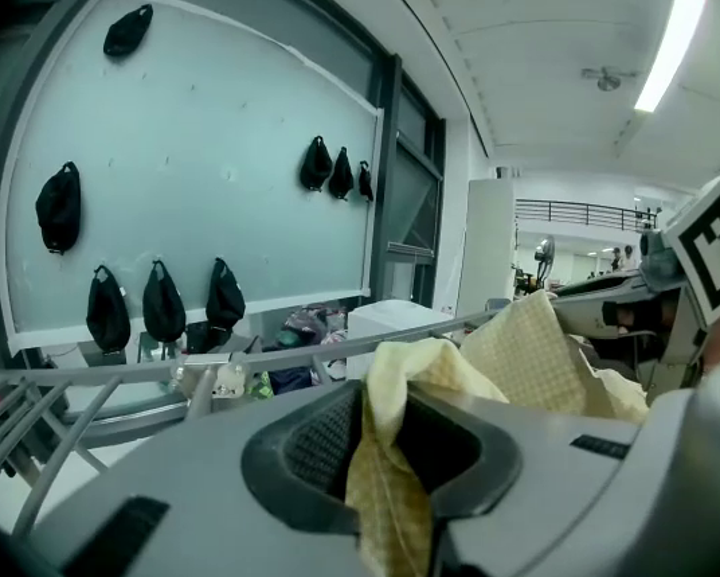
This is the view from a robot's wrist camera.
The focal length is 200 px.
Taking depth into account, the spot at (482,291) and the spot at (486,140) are 2.1 metres apart.
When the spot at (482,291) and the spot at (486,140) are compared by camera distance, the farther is the spot at (486,140).
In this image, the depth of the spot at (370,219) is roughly 1.2 metres.
